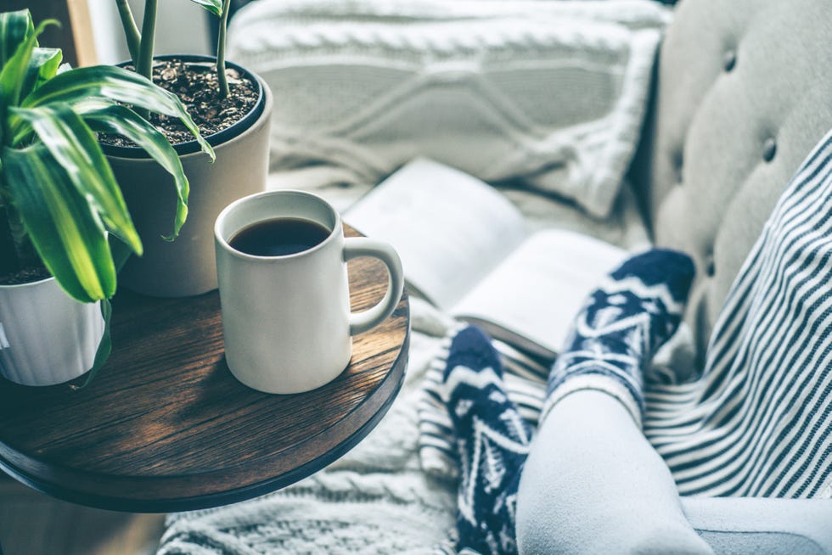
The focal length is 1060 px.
the white ceramic mug @ x=294, y=297 broader than 70 millimeters
(yes/no)
=> Yes
what length is the beige ceramic planter @ x=202, y=209
=> 153 millimeters
For this photo, is the beige ceramic planter @ x=202, y=209 or the blue patterned wool sock @ x=624, y=328 closer to the camera?
=> The beige ceramic planter
